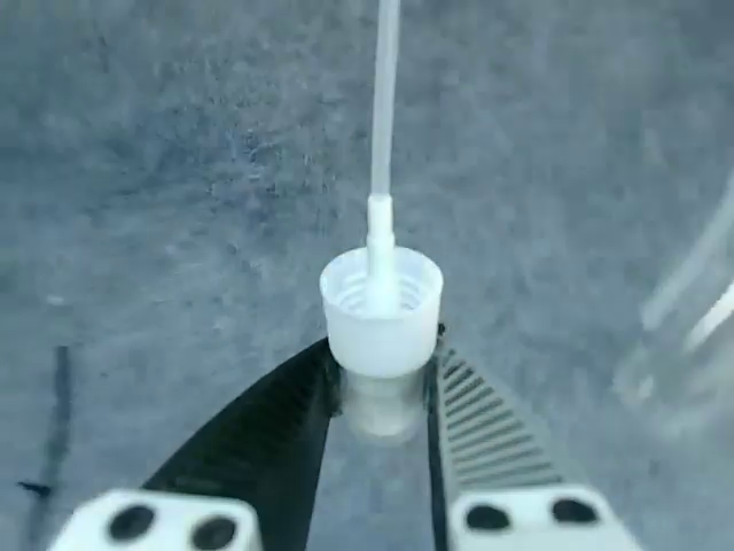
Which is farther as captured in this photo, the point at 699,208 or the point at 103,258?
the point at 103,258

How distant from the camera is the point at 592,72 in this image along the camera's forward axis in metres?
0.15

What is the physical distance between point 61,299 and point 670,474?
229 mm

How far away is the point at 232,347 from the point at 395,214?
0.08 metres

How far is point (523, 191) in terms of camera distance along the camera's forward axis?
0.525ft

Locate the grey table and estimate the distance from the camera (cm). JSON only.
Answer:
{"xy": [171, 172], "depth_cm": 16.9}

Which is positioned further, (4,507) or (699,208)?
(4,507)

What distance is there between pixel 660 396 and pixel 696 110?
0.09 metres

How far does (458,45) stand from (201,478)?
13.0 centimetres

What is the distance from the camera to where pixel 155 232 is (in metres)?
0.17

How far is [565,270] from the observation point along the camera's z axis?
0.547 ft

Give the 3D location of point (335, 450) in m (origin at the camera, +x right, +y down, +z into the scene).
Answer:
(-0.012, 0.067, 0.199)

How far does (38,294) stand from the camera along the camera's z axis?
0.19 meters

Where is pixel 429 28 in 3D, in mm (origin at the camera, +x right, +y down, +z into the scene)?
(18, -70, 149)

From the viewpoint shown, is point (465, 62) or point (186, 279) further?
point (186, 279)

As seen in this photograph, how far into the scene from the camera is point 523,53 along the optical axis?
0.487ft

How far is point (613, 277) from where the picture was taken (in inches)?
6.55

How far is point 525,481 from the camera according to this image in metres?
0.08
